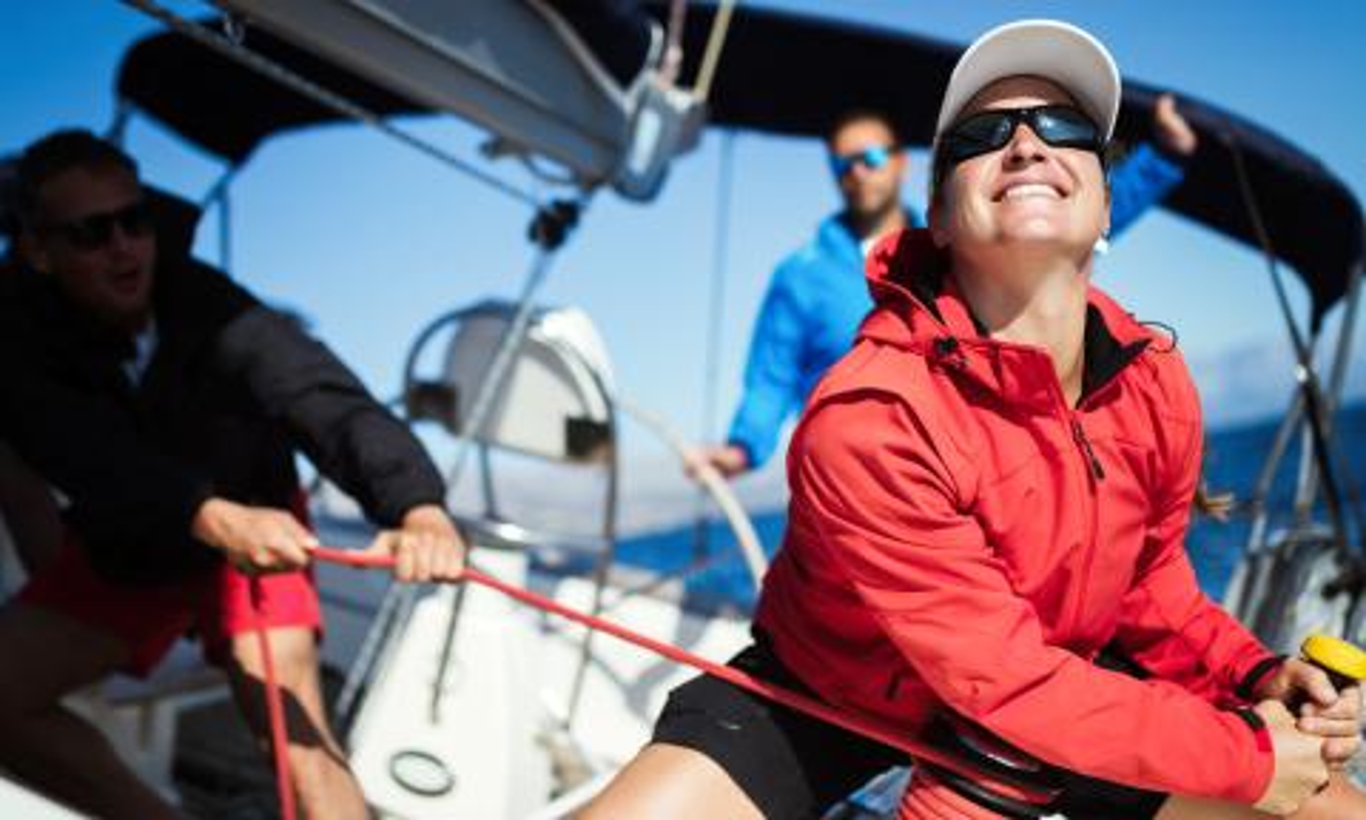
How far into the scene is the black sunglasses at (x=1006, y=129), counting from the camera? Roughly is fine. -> About 92 centimetres from the camera.
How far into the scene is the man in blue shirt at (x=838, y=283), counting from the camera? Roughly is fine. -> About 174 centimetres from the camera.
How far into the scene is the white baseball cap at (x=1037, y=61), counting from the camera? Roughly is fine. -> About 95 centimetres from the camera.
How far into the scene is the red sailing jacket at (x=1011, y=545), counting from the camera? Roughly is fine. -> About 88 centimetres from the camera.
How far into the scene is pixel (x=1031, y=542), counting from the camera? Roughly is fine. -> About 88 centimetres from the camera.
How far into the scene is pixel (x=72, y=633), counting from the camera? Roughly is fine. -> About 140 centimetres from the camera.
